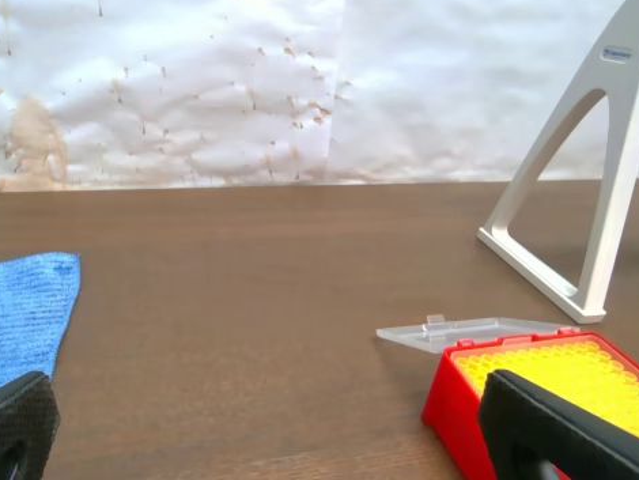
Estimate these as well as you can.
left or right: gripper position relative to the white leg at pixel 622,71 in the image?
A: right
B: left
B

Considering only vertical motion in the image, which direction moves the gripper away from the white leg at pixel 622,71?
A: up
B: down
B

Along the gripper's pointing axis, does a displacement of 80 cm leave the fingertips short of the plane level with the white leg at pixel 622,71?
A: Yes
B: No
B

